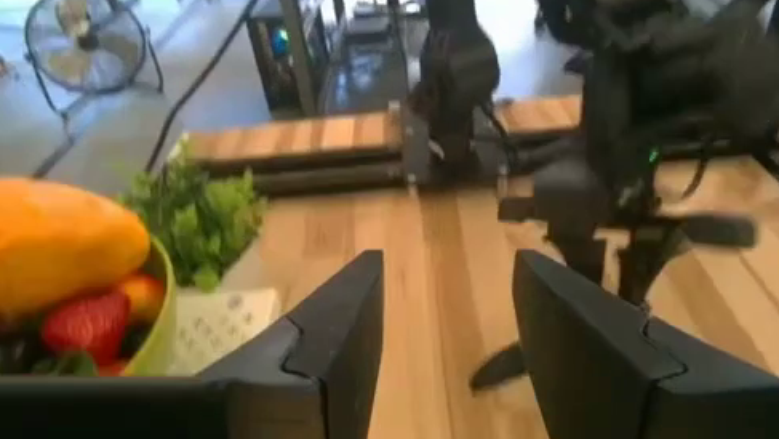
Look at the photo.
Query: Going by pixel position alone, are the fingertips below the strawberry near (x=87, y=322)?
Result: No
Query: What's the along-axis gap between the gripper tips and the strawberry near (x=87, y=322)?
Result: About 3.5 inches
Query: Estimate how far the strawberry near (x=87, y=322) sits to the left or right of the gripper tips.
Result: Left: 5.8 inches
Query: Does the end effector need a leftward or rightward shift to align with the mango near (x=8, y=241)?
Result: Left
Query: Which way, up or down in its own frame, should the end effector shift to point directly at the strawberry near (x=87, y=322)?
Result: Down
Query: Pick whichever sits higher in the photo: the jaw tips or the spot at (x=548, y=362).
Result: The jaw tips
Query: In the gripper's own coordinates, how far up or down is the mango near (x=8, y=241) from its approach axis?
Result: Down: 1.3 inches
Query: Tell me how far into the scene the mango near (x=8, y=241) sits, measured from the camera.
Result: About 7.7 inches
